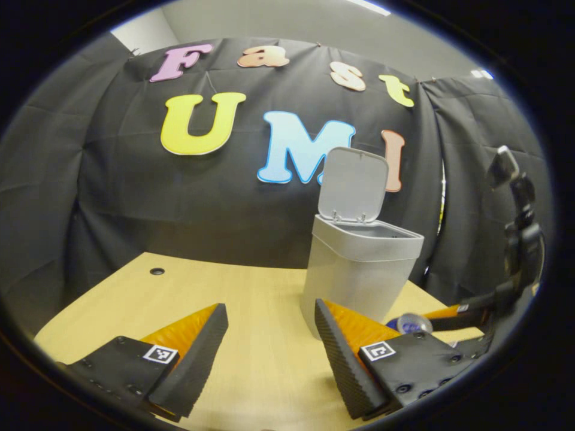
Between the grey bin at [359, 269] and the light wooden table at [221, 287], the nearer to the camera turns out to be the grey bin.
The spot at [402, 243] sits 0.322 m from the camera.
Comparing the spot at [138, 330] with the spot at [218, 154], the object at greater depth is the spot at [218, 154].
